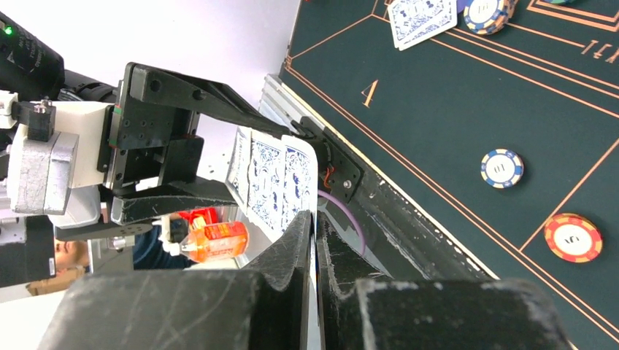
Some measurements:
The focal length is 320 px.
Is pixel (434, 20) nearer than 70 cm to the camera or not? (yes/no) Yes.
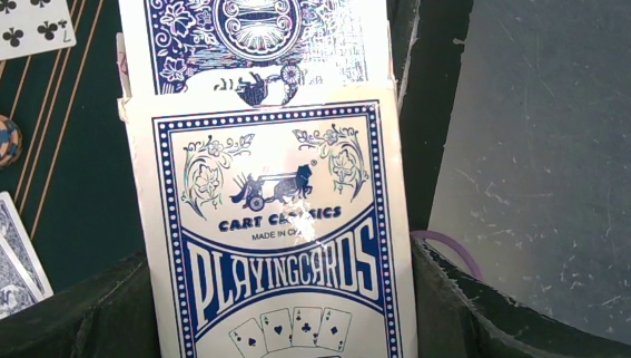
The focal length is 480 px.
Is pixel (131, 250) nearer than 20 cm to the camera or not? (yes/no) No.
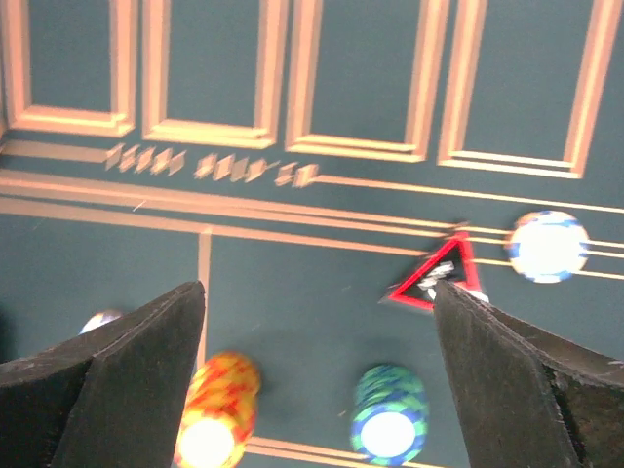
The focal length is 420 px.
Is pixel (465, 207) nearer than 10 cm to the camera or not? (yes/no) No.
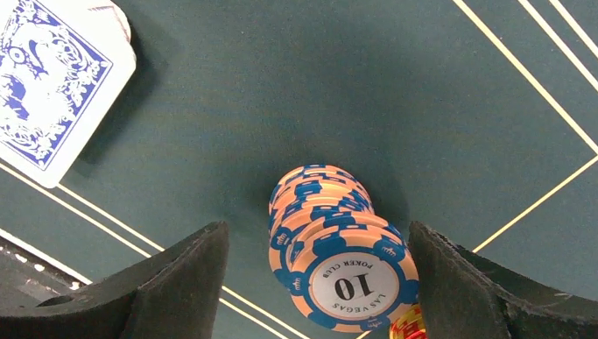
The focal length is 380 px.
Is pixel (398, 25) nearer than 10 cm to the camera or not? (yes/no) No.
